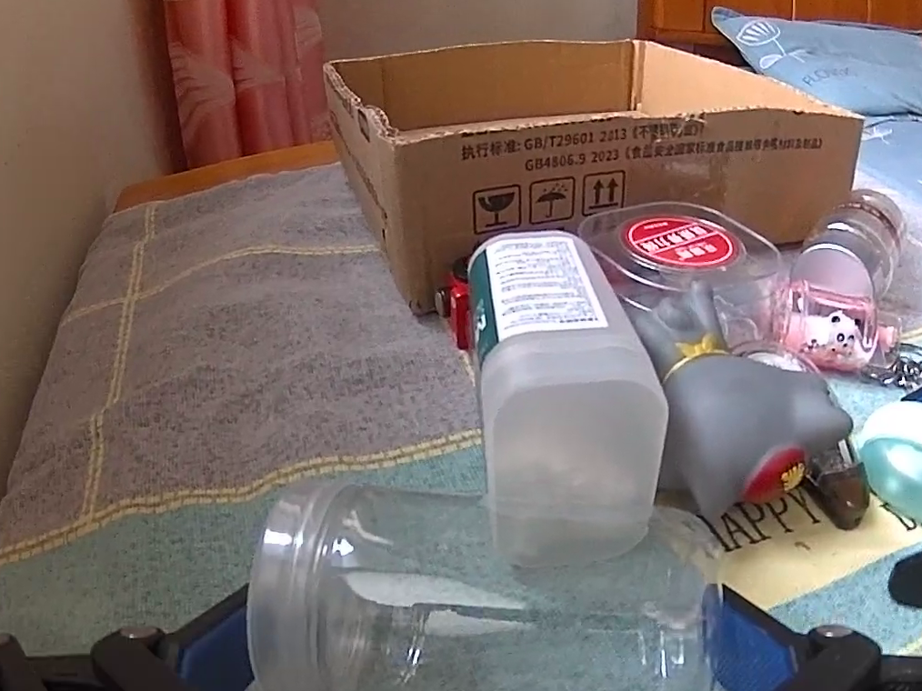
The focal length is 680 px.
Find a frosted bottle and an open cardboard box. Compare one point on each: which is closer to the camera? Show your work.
Frosted bottle: at (562, 385), depth: about 14.6 cm
Open cardboard box: at (589, 130), depth: about 25.0 cm
Comparison: 14.6 < 25.0
Closer to the camera: frosted bottle
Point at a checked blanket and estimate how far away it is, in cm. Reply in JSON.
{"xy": [180, 366], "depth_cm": 25.4}
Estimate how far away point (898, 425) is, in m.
0.194
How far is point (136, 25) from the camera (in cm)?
54.7
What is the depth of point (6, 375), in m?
0.247
